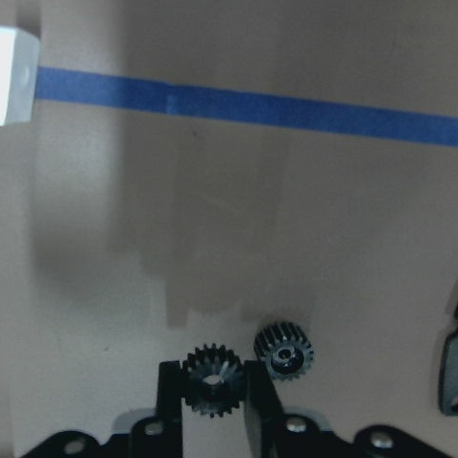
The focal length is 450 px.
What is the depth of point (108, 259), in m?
0.167
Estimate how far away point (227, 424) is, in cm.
19.7
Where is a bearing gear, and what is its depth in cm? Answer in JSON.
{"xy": [282, 347], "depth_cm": 17.3}
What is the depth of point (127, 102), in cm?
14.8
